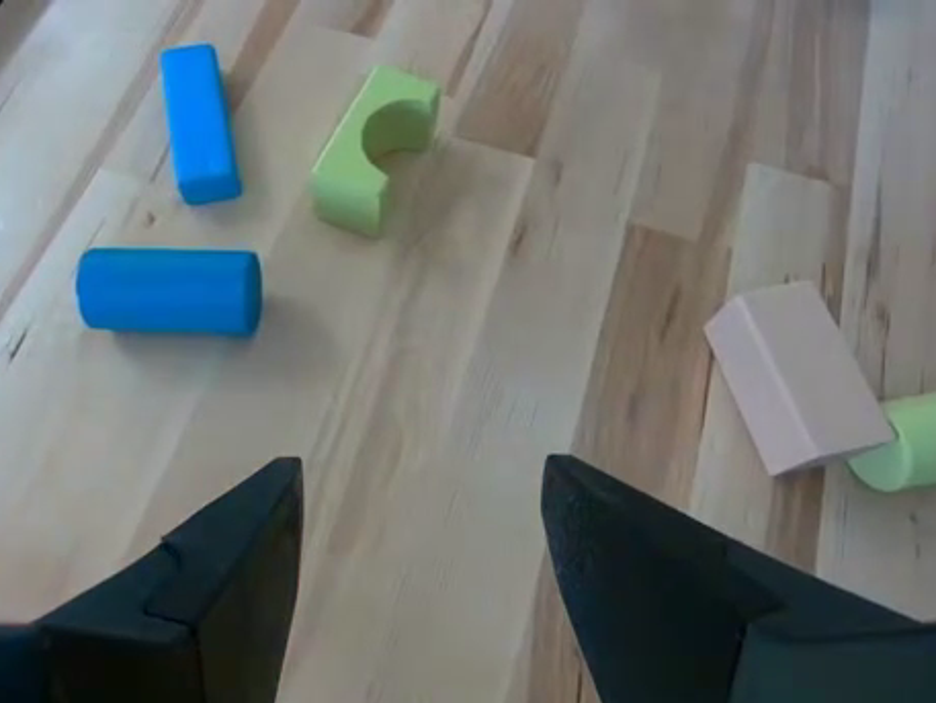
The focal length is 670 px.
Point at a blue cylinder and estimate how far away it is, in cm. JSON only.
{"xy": [173, 292], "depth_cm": 23.7}
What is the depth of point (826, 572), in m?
0.223
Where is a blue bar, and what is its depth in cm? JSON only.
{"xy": [199, 123], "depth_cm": 27.9}
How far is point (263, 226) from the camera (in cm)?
27.8
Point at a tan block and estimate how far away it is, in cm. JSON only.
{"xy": [797, 380], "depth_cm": 21.9}
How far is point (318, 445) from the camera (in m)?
0.242
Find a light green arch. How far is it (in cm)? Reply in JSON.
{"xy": [377, 144], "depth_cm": 27.3}
